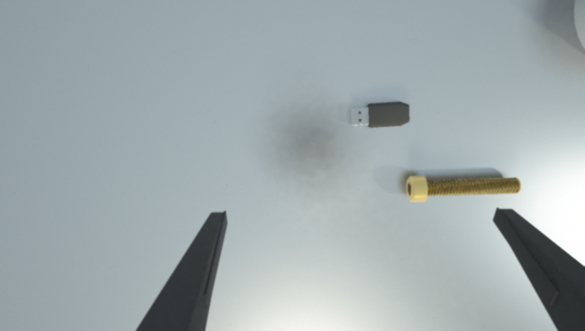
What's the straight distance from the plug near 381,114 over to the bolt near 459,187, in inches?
About 2.9 in.
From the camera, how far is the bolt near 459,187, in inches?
That's 10.9 in.
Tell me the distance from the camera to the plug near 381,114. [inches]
About 10.8 in from the camera.
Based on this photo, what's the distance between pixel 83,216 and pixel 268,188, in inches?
roughly 5.6 in
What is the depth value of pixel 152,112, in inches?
Pixel 152,112 sits about 11.2 in away.
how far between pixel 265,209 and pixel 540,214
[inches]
Roughly 8.1 in.
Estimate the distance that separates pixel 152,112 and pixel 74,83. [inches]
roughly 2.3 in
